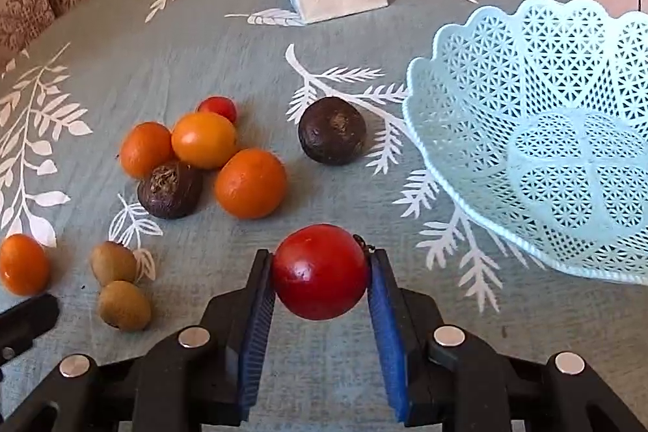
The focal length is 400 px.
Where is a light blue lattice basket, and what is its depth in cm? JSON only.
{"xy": [583, 133], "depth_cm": 21.1}
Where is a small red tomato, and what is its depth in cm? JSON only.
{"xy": [320, 269], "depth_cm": 10.7}
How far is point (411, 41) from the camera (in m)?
0.33
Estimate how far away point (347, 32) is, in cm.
34.8
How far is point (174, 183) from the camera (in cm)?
22.2
